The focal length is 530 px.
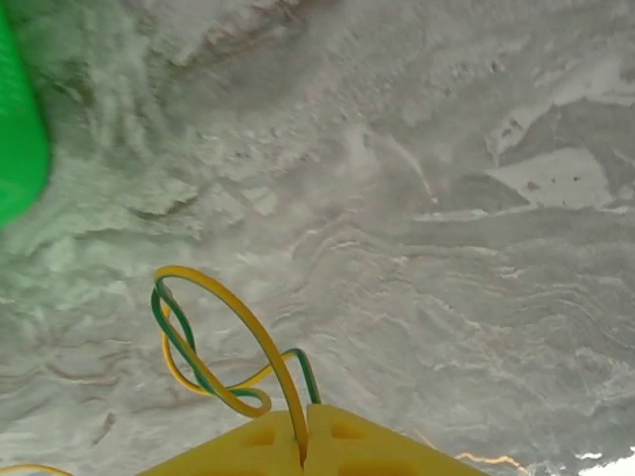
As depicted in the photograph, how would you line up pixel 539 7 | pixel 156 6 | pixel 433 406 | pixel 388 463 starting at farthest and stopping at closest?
pixel 156 6, pixel 433 406, pixel 539 7, pixel 388 463

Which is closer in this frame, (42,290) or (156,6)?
(156,6)

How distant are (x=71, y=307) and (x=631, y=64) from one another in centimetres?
26.3

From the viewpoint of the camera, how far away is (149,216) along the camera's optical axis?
24.5 centimetres

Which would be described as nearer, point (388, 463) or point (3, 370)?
point (388, 463)

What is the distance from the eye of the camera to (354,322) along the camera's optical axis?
0.206 metres

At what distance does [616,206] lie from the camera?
6.63 inches

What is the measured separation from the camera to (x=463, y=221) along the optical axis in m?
0.188

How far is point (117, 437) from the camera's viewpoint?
0.261m

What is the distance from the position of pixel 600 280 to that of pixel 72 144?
0.791ft

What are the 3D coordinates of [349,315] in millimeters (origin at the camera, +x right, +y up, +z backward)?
(12, -30, -207)

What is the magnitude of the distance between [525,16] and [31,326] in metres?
0.278

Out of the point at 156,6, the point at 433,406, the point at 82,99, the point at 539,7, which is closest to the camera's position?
the point at 539,7

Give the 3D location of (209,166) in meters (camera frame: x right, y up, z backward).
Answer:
(-0.047, 0.032, -0.230)

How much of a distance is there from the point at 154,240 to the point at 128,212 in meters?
0.021

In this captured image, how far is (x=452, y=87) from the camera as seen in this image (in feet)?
0.613

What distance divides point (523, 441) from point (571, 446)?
0.049 ft

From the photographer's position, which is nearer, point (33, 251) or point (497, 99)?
point (497, 99)

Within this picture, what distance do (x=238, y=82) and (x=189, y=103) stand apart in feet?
0.087

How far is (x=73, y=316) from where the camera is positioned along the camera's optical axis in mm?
270

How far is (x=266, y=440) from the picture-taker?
0.081 m

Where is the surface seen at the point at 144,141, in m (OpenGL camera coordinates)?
(-0.081, 0.045, -0.244)

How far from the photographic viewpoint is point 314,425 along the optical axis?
0.083 meters
